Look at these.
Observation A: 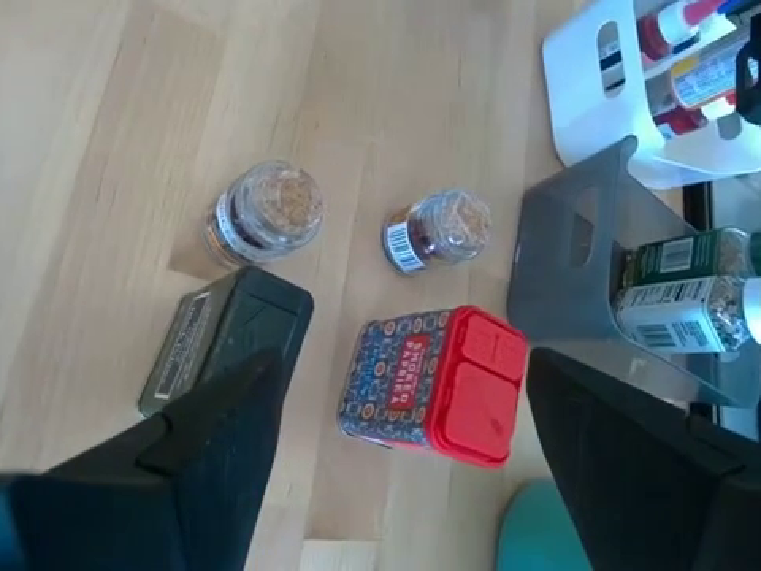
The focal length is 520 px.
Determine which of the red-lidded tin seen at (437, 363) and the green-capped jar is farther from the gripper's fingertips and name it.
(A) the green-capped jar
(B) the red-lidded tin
A
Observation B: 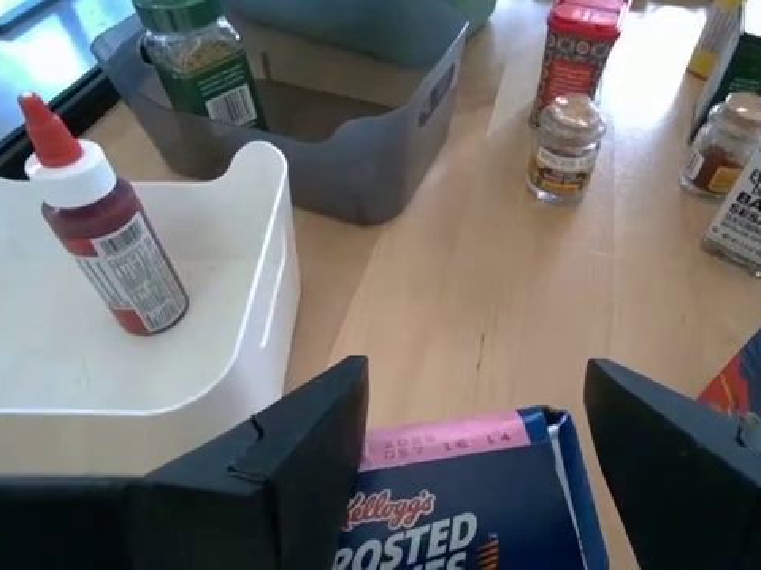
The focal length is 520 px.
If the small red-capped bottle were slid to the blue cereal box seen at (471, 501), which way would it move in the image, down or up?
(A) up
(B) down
B
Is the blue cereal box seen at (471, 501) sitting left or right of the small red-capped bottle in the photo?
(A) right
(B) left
A
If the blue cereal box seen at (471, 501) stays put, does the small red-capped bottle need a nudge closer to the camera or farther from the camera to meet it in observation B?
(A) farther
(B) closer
B
